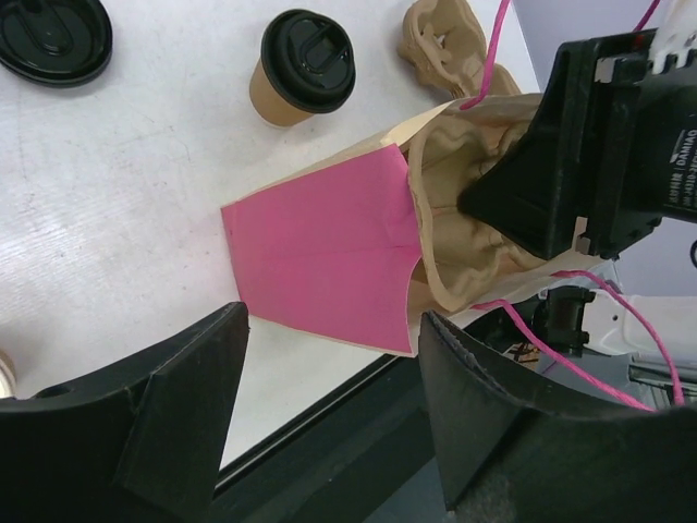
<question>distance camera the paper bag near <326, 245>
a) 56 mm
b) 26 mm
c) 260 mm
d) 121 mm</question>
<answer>c</answer>
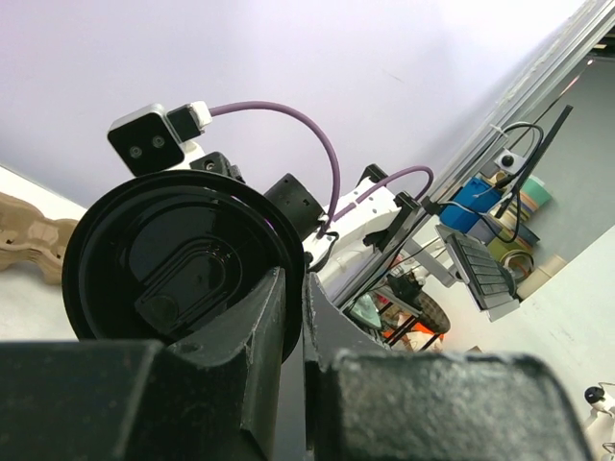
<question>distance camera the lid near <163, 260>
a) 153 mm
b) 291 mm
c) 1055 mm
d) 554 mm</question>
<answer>a</answer>
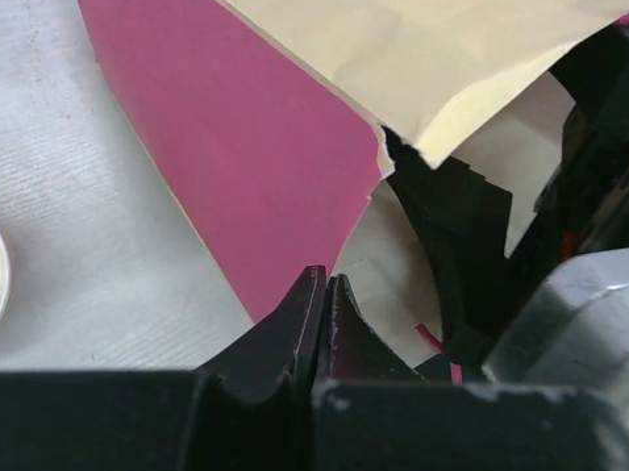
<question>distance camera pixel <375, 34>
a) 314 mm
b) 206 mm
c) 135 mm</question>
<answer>c</answer>
